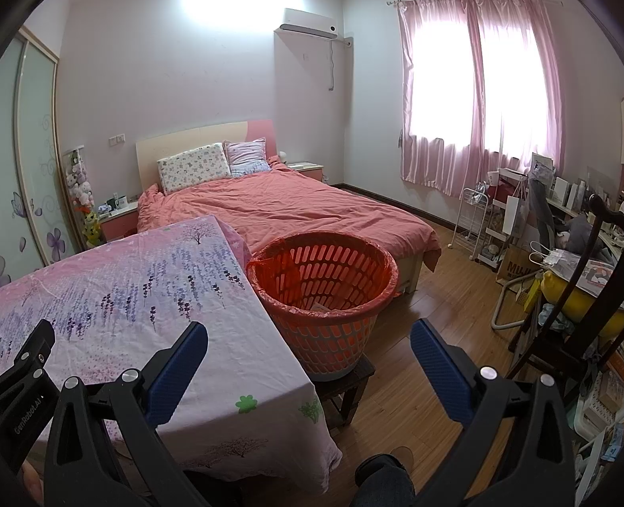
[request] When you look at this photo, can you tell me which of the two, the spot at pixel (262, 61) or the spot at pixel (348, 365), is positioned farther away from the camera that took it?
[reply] the spot at pixel (262, 61)
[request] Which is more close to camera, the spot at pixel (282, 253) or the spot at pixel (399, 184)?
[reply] the spot at pixel (282, 253)
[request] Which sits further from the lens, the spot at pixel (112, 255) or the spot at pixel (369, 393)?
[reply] the spot at pixel (369, 393)
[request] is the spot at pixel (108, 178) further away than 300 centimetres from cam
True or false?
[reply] false
